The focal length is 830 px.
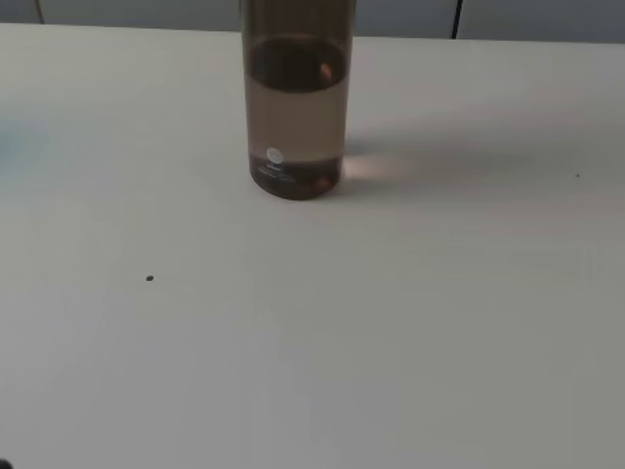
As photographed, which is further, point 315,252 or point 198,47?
point 198,47

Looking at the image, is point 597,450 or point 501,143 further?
point 501,143

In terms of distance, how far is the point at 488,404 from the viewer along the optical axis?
41.1 cm

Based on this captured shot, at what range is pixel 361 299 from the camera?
0.47 meters

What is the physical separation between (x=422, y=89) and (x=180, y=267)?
0.864ft

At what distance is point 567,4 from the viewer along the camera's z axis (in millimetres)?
793

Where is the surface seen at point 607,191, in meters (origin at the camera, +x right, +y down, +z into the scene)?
(0.195, -0.028, 0.552)

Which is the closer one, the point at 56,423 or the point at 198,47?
the point at 56,423

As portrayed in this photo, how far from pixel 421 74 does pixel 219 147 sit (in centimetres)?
18.5

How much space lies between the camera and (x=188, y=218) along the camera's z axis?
0.52m

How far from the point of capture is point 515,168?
0.57 metres

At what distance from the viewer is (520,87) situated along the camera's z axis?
0.65 m

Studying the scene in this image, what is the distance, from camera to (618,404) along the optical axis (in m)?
0.41

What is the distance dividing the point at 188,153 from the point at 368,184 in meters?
0.13

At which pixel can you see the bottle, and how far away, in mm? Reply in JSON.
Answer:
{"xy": [297, 93], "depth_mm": 472}

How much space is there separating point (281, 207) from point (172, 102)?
0.15 metres

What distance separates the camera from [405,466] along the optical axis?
1.253 feet

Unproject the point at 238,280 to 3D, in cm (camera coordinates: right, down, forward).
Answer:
(-4.2, 2.6, 47.5)
